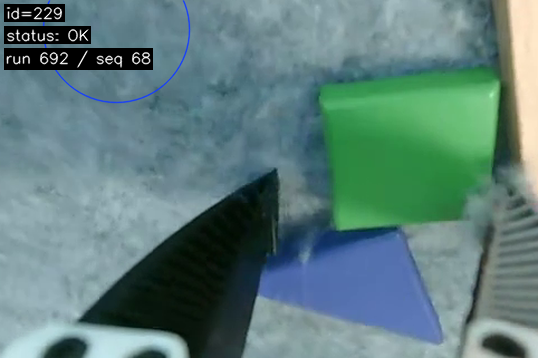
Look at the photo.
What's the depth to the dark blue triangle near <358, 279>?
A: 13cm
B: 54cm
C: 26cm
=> A
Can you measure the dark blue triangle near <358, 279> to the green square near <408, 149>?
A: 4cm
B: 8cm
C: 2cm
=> A
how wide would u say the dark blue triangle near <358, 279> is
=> 4cm
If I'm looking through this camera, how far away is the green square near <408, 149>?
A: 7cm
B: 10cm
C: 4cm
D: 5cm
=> B
